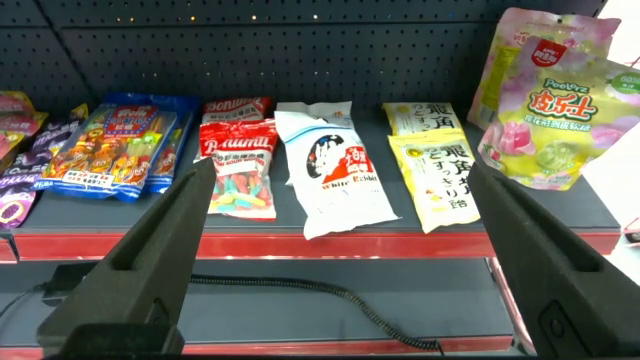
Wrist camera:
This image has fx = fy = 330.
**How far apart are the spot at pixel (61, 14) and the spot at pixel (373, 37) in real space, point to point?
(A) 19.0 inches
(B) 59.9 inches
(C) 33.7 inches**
A

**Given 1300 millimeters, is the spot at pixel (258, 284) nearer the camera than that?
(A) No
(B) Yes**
B

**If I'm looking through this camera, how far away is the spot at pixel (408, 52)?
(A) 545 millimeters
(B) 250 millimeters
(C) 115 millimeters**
A

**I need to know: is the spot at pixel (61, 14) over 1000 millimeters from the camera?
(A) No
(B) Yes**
A

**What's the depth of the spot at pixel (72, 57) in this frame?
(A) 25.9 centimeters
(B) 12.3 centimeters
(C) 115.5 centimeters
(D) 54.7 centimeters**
D

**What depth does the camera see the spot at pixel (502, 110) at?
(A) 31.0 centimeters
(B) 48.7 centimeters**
B

